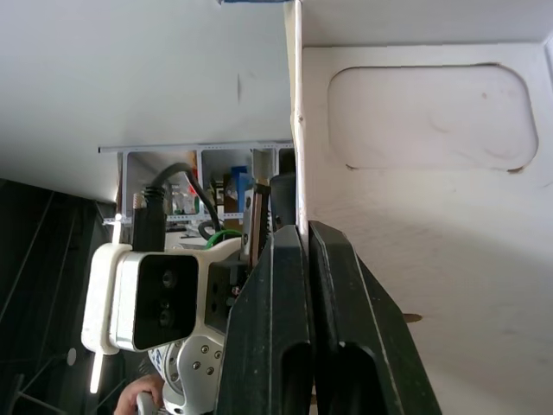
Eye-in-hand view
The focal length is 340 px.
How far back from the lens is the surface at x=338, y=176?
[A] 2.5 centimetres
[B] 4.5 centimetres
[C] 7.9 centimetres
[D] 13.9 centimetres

D

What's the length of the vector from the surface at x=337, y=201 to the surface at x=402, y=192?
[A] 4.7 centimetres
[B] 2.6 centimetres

B

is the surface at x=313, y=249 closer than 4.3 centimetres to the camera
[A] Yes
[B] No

B

